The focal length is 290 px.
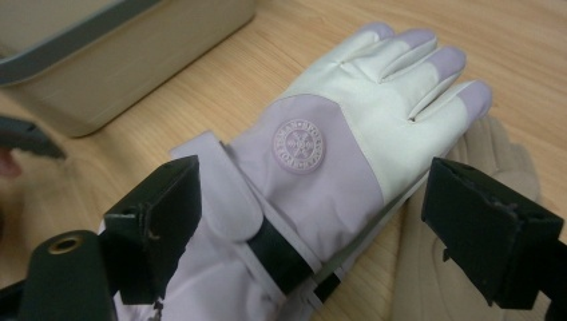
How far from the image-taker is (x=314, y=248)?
0.134m

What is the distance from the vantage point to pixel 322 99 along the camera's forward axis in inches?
6.36

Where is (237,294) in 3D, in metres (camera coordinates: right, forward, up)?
(-0.020, 0.128, -0.060)

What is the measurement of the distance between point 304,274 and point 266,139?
2.77 inches

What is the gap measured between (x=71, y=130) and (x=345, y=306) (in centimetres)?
26.2

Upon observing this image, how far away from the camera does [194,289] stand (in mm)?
127

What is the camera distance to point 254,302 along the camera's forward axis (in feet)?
0.422

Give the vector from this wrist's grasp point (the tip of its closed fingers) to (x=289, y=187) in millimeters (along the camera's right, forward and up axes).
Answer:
(-6, 33, -7)

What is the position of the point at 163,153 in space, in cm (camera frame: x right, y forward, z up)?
(-10.2, 24.8, 0.6)

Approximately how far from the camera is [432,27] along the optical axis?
1.001 ft

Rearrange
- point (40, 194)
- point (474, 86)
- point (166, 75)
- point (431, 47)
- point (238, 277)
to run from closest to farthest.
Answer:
point (238, 277)
point (474, 86)
point (431, 47)
point (40, 194)
point (166, 75)

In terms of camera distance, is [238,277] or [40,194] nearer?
[238,277]

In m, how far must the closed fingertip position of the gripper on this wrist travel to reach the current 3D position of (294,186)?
0.034

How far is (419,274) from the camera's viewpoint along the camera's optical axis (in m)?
0.174

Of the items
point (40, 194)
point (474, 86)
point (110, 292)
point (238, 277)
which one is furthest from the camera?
point (40, 194)

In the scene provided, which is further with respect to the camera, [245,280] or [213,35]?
[213,35]

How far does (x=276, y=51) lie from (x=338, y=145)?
0.190 meters

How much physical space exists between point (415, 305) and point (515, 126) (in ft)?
0.554

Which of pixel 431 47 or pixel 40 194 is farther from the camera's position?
pixel 40 194

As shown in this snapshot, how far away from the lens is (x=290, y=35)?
1.043 ft

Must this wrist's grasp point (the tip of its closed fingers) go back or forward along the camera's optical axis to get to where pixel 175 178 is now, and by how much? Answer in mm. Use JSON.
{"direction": "back", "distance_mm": 33}

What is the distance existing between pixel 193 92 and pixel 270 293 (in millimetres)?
216

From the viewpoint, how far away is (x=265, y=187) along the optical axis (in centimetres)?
14.4

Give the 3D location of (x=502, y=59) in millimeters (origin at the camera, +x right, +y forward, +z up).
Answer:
(207, 272, 95)

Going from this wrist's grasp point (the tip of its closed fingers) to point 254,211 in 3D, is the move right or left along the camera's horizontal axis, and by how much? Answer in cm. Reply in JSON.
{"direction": "left", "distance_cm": 2.2}

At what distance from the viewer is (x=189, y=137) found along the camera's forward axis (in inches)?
10.04

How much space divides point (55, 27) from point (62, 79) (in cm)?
19.0
